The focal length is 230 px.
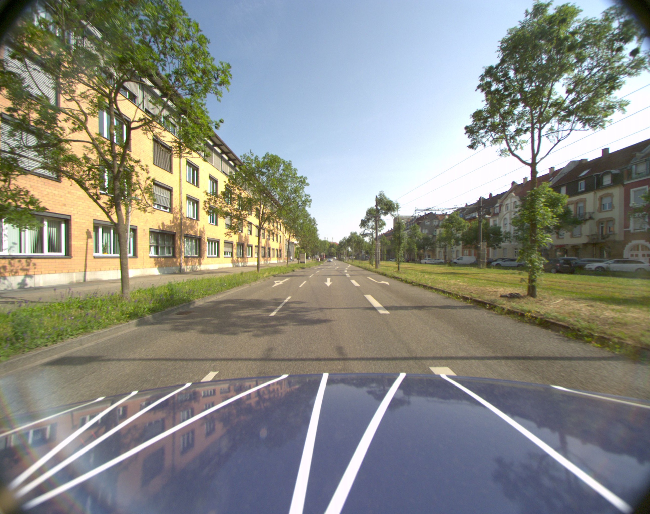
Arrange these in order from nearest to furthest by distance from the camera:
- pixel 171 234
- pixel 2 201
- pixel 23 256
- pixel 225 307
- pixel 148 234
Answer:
pixel 2 201 < pixel 225 307 < pixel 23 256 < pixel 148 234 < pixel 171 234

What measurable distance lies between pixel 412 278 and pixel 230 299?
998 centimetres

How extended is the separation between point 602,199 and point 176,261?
52878 mm

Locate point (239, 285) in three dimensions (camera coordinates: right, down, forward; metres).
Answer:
(-4.64, 1.37, 12.25)

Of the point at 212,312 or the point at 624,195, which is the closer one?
the point at 212,312

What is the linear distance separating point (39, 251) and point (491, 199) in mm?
75836

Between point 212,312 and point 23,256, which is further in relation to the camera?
point 23,256

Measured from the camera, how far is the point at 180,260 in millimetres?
19090

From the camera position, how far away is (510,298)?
22.4 ft

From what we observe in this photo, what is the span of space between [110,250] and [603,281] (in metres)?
28.0

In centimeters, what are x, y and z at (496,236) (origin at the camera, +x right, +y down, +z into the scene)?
(3152, -425, 4224)

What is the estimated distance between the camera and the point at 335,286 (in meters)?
12.8

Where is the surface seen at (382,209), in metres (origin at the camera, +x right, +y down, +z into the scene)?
(4.64, -4.12, 18.70)

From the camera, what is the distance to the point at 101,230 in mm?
12823

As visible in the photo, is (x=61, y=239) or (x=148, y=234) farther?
(x=148, y=234)

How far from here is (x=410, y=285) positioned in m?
12.0

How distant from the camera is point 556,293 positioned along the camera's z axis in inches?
334

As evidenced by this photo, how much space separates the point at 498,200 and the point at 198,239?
64.0 meters

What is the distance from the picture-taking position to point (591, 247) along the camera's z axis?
3259cm

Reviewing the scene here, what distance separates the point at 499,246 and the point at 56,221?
54.2m

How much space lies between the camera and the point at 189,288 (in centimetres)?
1005

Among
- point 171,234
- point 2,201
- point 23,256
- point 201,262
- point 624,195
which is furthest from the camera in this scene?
point 624,195

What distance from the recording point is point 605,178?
1231 inches
